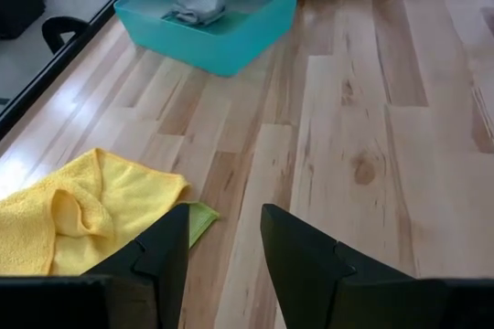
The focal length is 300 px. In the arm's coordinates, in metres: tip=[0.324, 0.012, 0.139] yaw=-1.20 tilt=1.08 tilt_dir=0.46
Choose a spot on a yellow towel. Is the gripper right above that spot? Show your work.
Yellow towel: pixel (48, 232)
Where the gripper would land: (253, 323)
Gap right in the picture ≈ -0.179 m
Gap up in the picture ≈ 0.077 m
Picture right, in the arm's axes = (cos(yaw), sin(yaw)) = (cos(-1.20), sin(-1.20)) = (0.362, -0.932)
Picture up, in the arm's axes = (-sin(yaw), cos(yaw)) = (0.932, 0.362)
Move = gap right × picture right + gap up × picture up = -0.179 × (0.362, -0.932) + 0.077 × (0.932, 0.362) = (0.007, 0.195) m
Target = tip + move = (0.324, 0.012) + (0.007, 0.195) = (0.331, 0.207) m
Length of the move = √(0.007² + 0.195²) = 0.195 m
Lined up (within 0.02 m)? 0.195 ≥ 0.02, so no
